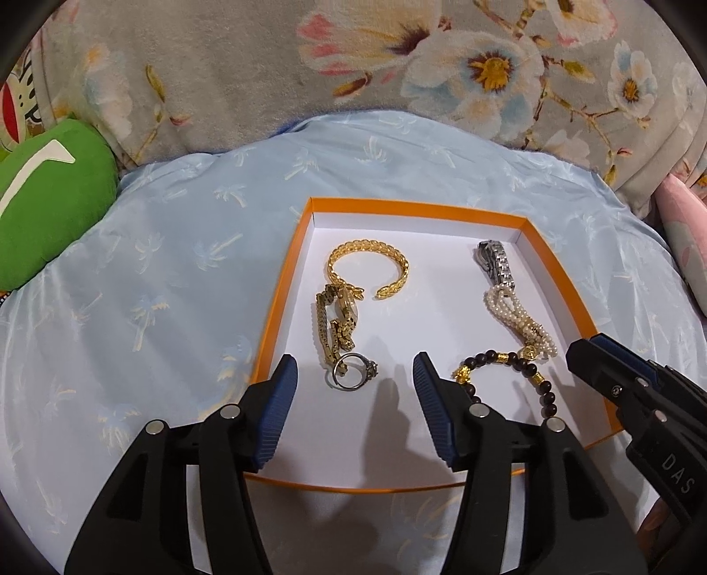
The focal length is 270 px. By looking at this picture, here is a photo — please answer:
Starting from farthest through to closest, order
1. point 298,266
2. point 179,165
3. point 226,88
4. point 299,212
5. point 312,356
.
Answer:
point 179,165, point 226,88, point 299,212, point 298,266, point 312,356

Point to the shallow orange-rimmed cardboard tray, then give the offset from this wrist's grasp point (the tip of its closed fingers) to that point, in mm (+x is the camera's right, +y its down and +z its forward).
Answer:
[282, 283], offset (-41, -37, 23)

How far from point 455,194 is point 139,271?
0.325 meters

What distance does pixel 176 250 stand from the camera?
0.207m

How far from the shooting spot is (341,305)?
162mm

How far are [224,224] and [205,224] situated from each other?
0.073ft

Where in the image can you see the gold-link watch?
(336, 323)

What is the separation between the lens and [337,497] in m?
0.096

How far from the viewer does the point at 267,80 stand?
27.5 cm

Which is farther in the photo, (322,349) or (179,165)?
(179,165)

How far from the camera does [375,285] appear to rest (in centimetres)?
19.3

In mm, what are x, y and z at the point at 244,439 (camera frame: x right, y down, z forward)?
(-32, 45, 66)

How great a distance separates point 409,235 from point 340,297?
10.4 centimetres

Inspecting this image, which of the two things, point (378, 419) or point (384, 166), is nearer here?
point (378, 419)

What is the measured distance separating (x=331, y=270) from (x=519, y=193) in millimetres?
252

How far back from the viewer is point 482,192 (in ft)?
0.872

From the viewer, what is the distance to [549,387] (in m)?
0.128

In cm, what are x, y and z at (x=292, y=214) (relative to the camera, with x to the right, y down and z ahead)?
(-5.7, -6.9, 24.7)

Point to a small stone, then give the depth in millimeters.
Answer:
(353, 376), 144 millimeters

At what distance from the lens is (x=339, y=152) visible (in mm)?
297
